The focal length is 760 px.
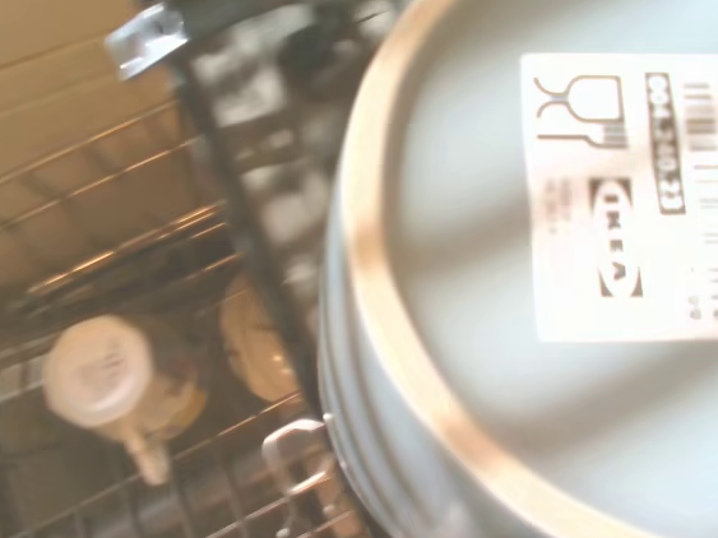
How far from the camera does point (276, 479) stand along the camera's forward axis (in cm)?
50.1

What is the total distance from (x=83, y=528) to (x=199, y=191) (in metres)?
0.230

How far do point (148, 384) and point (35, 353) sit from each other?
149 millimetres

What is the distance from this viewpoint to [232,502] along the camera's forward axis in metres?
0.496

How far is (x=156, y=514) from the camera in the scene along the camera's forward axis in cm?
49.7

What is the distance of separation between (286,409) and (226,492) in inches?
2.52

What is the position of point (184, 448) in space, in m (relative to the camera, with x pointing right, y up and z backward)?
(-0.113, -0.116, -0.501)

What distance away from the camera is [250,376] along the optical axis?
1.676 ft

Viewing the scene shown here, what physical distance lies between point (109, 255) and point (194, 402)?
4.64 inches

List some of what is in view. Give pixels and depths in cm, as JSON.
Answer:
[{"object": "small white cup", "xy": [102, 374], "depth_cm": 42.3}, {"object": "rack", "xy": [115, 216], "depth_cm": 48.3}]

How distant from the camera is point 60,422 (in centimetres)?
52.3

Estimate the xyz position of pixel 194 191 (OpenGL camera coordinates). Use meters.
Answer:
(-0.109, 0.051, -0.511)

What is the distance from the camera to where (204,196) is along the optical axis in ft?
1.728

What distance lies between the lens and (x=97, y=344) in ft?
1.398

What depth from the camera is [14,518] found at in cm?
51.1
